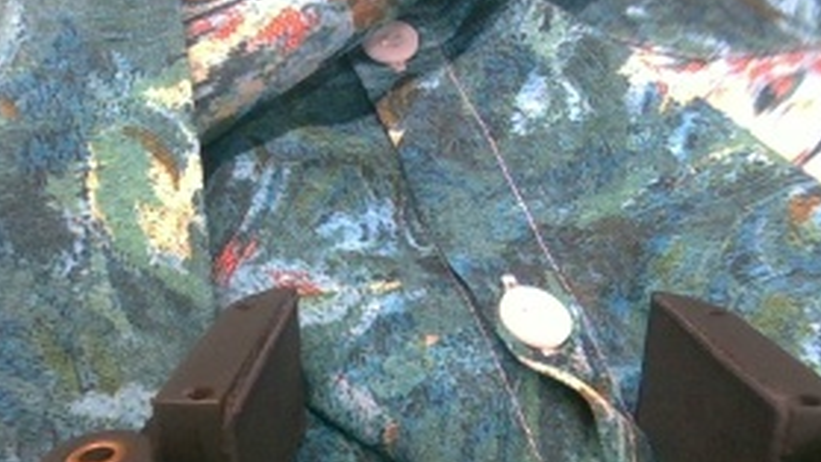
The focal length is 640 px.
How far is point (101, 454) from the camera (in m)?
0.066
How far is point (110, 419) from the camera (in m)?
0.090
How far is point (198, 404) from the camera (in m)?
0.067
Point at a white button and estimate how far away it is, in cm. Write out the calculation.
Position in the image: (534, 313)
Edge pixels: (502, 307), (571, 330)
Apparent span = √((571 − 502)² + (330 − 307)²) = 73 px
Real span ≈ 1.1 cm
Distance from the camera = focal length × real span / apparent span = 640 × 1.1 / 73 = 9.6 cm
